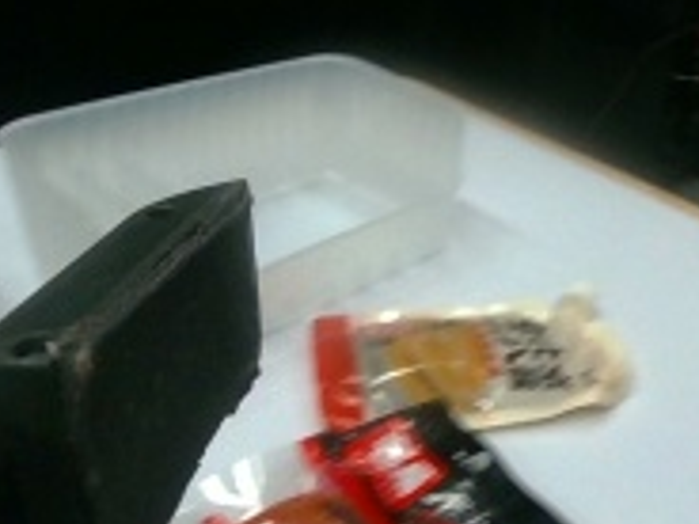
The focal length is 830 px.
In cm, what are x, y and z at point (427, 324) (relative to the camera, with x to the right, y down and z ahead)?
(4.4, 3.3, 45.0)

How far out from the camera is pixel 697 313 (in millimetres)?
482

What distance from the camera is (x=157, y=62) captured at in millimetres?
1374

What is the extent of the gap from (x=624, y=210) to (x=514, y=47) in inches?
48.66

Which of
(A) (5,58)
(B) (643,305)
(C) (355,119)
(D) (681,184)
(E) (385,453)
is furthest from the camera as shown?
(D) (681,184)

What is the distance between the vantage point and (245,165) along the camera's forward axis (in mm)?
571

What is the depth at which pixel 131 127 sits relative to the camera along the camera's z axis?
50.9cm

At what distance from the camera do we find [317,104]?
586 millimetres

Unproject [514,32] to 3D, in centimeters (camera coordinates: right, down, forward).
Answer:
(35.7, -49.8, 172.5)

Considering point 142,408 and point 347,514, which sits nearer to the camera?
point 142,408

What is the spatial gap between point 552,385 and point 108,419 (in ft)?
1.219

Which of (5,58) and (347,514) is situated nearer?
(347,514)

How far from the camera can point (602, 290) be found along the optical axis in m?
0.502

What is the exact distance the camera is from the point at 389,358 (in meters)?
0.420

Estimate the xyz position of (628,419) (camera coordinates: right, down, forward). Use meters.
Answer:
(0.142, 0.081, 0.408)

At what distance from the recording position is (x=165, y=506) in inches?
3.09

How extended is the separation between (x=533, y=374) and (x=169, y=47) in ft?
3.632

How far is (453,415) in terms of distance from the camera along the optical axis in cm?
38.3

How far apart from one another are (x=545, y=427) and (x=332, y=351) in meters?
0.112

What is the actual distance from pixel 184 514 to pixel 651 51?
152.1cm

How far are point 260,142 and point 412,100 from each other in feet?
0.353

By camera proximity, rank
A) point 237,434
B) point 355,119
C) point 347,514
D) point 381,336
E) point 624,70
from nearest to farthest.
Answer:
point 347,514 < point 237,434 < point 381,336 < point 355,119 < point 624,70
